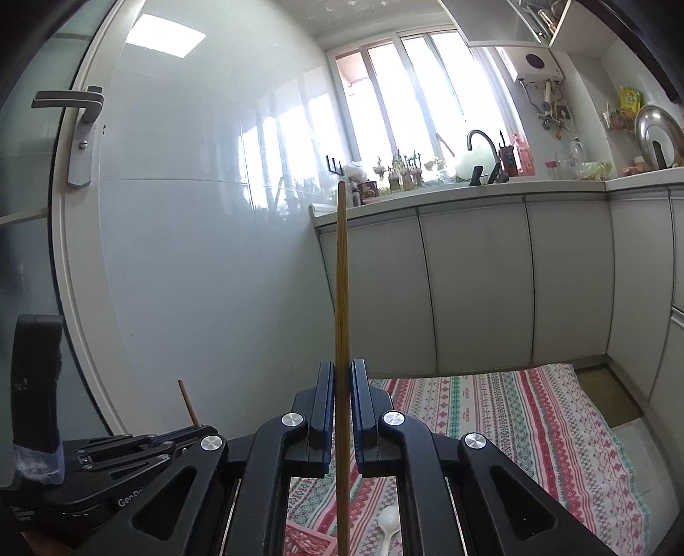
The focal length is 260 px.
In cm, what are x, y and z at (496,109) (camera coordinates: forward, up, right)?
(112.0, 120.3, 96.7)

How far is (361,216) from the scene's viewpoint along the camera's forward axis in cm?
96.0

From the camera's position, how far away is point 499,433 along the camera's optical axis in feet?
1.172

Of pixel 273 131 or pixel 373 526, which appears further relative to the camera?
pixel 273 131

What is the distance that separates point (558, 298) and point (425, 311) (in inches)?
21.51

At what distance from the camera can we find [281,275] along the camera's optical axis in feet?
2.674

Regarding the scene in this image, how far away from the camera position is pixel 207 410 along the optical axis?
1.645 feet

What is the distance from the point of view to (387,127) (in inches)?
56.89

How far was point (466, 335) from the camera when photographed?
3.047 feet

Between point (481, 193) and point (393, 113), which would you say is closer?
point (481, 193)

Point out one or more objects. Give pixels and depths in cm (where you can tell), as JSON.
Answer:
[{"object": "white plastic spoon", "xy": [388, 524], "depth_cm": 25.1}, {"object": "bench", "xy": [428, 190]}]

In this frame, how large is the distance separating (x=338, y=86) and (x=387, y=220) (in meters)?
1.339

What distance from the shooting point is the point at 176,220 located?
1.549 feet

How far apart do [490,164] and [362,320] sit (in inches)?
38.43

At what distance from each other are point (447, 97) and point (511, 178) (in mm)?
695

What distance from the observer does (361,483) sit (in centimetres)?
34.0

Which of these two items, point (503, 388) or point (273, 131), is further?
point (273, 131)

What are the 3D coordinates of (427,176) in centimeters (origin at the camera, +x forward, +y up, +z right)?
(136.8, 72.7, 49.0)
